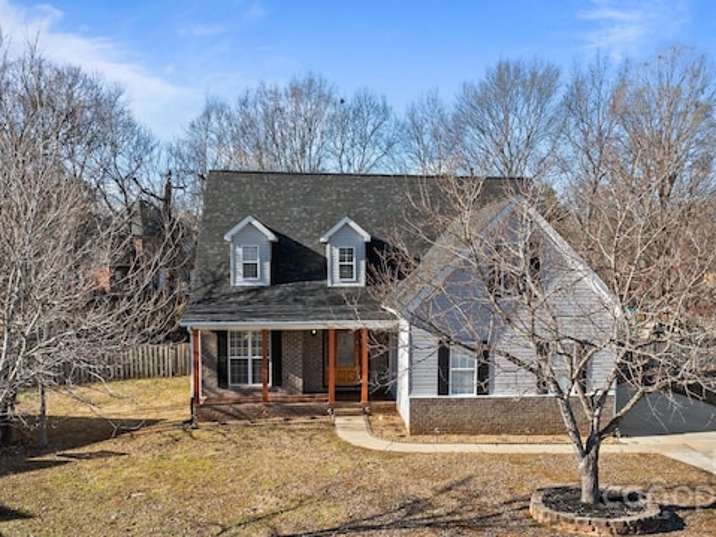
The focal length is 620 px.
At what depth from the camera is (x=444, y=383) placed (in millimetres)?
15278

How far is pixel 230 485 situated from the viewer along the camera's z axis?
38.6 feet

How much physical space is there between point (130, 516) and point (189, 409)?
7994 mm

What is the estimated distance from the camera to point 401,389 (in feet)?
54.9

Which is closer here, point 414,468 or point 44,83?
point 414,468

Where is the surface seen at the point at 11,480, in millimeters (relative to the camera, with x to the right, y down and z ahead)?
(-6669, 4090, 12232)

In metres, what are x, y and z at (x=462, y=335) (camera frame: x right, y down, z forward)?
(2.60, 1.67, 15.19)

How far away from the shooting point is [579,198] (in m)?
14.4

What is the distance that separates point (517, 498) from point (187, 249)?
88.1 feet

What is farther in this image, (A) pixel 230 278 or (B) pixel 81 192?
(A) pixel 230 278

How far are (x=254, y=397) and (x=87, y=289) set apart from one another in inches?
325

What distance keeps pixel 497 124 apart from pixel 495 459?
2887 centimetres

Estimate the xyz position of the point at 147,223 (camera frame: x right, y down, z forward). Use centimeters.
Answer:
(-1206, -257, 3602)

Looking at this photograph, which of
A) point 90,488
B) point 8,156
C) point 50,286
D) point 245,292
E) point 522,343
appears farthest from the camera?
point 245,292

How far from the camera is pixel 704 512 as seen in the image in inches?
399

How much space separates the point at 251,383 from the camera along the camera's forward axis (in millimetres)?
18067

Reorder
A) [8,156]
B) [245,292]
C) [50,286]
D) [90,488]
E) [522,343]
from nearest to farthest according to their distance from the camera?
1. [50,286]
2. [8,156]
3. [90,488]
4. [522,343]
5. [245,292]

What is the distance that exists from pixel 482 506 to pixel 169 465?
258 inches

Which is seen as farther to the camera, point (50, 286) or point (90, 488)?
point (90, 488)

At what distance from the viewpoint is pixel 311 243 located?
63.5ft

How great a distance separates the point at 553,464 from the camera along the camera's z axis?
12.9 m

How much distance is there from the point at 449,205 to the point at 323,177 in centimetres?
452

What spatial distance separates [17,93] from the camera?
17.8m
